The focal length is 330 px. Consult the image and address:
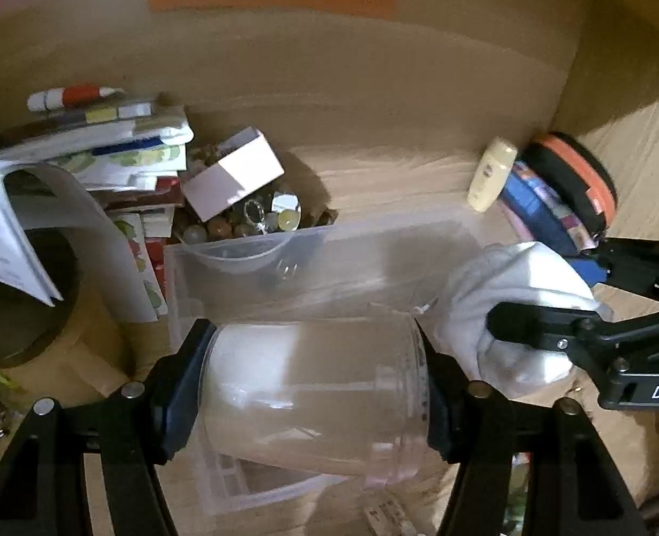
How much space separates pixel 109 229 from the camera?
158 mm

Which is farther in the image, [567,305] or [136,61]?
[136,61]

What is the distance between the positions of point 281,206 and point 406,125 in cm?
17.0

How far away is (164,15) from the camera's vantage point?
0.16 m

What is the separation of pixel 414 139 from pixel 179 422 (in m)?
0.35

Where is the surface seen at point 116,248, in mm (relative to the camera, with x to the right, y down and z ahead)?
(-135, -10, 178)

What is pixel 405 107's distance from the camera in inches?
12.02

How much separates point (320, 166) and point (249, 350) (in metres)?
0.27

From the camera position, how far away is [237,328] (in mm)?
105

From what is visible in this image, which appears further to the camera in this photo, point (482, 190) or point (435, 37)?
point (482, 190)

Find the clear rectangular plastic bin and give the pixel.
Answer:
[361, 264]

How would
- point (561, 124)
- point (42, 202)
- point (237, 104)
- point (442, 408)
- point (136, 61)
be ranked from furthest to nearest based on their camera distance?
point (561, 124), point (237, 104), point (136, 61), point (42, 202), point (442, 408)

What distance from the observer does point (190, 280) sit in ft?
0.73

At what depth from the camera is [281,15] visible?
0.651 ft

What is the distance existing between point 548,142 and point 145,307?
0.50 metres

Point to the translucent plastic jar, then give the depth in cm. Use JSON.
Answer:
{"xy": [312, 398], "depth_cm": 8.5}

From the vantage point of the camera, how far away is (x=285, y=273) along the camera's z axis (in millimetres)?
261

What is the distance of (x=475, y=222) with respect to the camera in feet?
1.29

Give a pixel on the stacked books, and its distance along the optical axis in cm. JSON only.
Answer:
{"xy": [130, 151], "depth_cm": 15.7}

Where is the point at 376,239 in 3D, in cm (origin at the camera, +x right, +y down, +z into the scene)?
(3.7, -2.3, 26.1)
